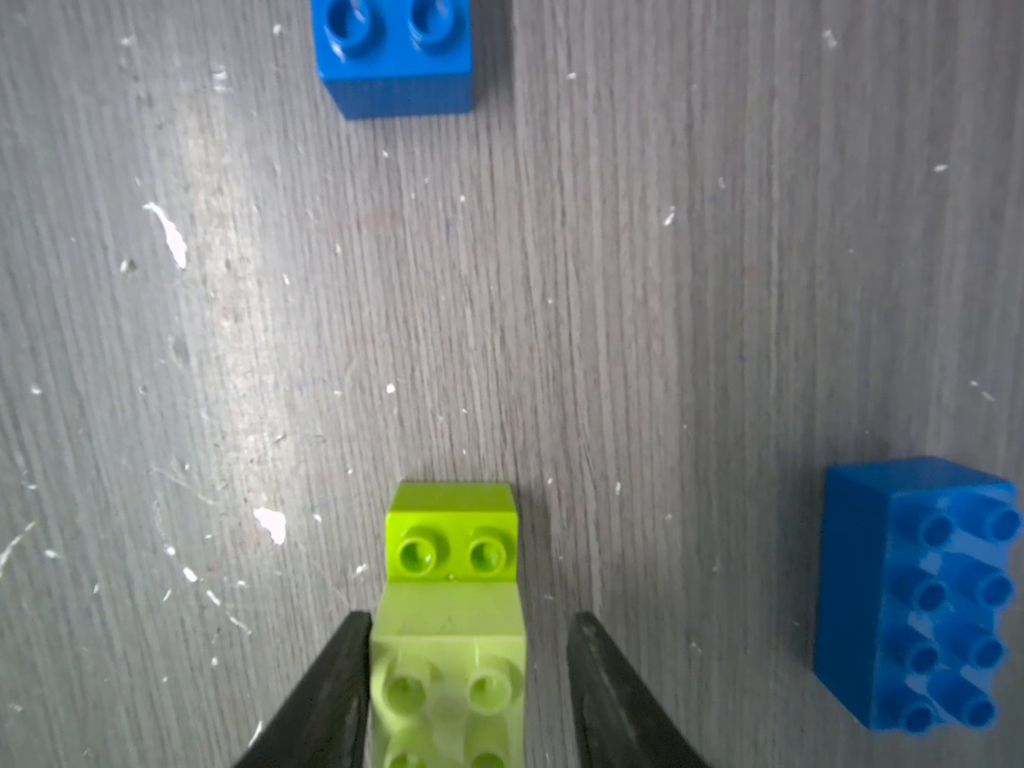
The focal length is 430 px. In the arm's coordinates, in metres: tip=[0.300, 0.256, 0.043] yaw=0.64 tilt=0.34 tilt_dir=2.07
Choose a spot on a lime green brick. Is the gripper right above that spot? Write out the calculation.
Lime green brick: at (450, 526)
Where the gripper would land: (486, 632)
Gap right in the image ≈ -0.008 m
Gap up in the image ≈ 0.021 m
Image right, in the arm's axes = (cos(yaw), sin(yaw)) = (cos(0.64), sin(0.64)) = (0.802, 0.597)
Image up, in the arm's axes = (-sin(yaw), cos(yaw)) = (-0.597, 0.802)
Move = gap right · image right + gap up · image up = -0.008 · (0.802, 0.597) + 0.021 · (-0.597, 0.802) = (-0.019, 0.012) m
Target = tip + move = (0.300, 0.256) + (-0.019, 0.012) = (0.281, 0.268) m
Length of the move = √((-0.019)² + 0.012²) = 0.022 m
Lined up (within 0.02 m)? 0.022 ≥ 0.02, so no
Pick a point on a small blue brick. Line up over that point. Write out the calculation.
Small blue brick: at (923, 523)
Where the gripper would land: (486, 632)
Gap right in the image ≈ 0.103 m
Gap up in the image ≈ 0.021 m
Image right, in the arm's axes = (cos(yaw), sin(yaw)) = (cos(0.64), sin(0.64)) = (0.802, 0.597)
Image up, in the arm's axes = (-sin(yaw), cos(yaw)) = (-0.597, 0.802)
Move = gap right · image right + gap up · image up = 0.103 · (0.802, 0.597) + 0.021 · (-0.597, 0.802) = (0.070, 0.078) m
Target = tip + move = (0.300, 0.256) + (0.070, 0.078) = (0.370, 0.334) m
Length of the move = √(0.070² + 0.078²) = 0.105 m
Lined up before moving (within 0.02 m)? 0.105 ≥ 0.02, so no
